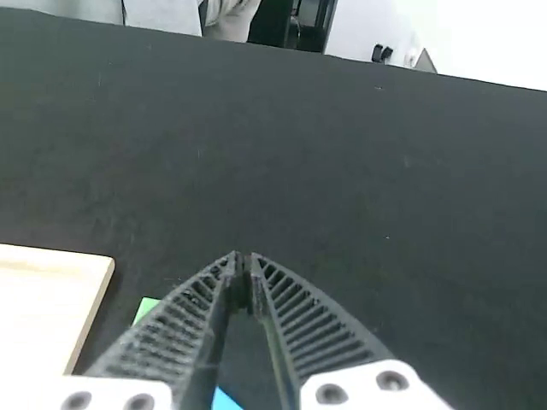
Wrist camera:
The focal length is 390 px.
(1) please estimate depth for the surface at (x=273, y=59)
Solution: Somewhere near 399 mm.
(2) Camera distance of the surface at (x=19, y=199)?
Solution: Its depth is about 235 mm.
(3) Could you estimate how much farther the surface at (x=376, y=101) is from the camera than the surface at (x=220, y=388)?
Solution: 187 mm behind.
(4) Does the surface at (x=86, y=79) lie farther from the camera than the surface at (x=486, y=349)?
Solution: yes
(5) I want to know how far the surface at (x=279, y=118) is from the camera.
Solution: Close to 328 mm.
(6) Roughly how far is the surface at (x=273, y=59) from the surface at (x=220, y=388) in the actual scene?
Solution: It comes to 318 mm.
